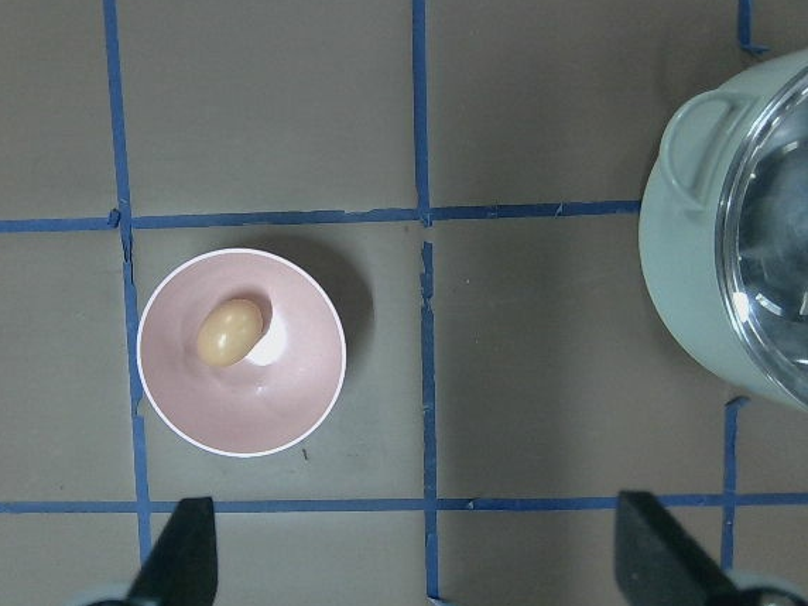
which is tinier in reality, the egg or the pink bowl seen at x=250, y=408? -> egg
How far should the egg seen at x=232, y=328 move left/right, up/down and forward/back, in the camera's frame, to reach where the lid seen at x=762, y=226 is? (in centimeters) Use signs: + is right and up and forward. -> [37.7, 7.4, -3.5]
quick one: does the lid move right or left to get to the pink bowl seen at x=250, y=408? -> left
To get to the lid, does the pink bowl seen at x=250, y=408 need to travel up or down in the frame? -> up
